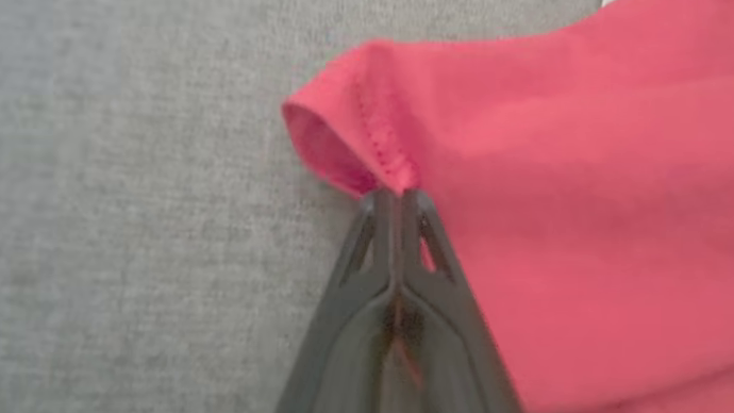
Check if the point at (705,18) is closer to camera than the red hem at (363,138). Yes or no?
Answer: no
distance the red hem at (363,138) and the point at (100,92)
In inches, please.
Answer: about 2.2 inches
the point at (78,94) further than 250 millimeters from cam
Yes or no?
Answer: no
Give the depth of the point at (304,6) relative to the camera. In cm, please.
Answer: about 13.5 centimeters
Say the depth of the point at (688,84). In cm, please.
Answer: about 12.3 centimeters
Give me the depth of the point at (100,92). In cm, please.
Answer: about 11.1 centimeters
